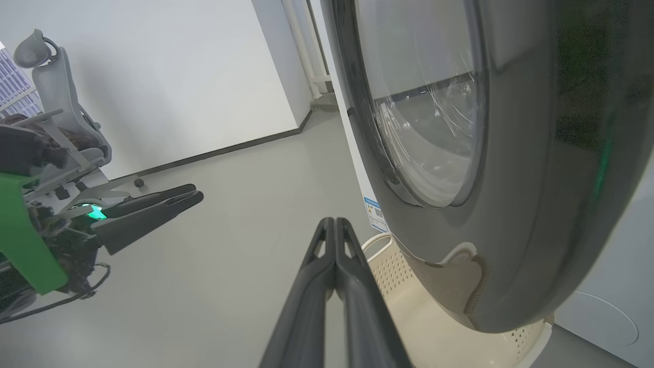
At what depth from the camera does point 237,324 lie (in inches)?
22.58

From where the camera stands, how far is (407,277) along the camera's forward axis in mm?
555

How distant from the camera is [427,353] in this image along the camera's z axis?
422 mm

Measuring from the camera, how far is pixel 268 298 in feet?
2.008

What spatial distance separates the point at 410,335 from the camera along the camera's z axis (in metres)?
0.456

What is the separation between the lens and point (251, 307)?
60.2 cm

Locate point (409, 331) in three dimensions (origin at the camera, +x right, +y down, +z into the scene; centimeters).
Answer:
(15.6, 27.6, 46.3)

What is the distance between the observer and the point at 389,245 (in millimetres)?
527

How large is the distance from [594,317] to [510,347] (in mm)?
124

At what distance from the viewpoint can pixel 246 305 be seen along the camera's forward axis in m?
0.612

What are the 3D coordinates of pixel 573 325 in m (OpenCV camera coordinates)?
(0.387, 0.221, 0.371)

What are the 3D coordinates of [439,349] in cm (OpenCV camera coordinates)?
(19.4, 28.4, 42.3)

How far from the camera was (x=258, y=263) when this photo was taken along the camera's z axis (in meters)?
0.721
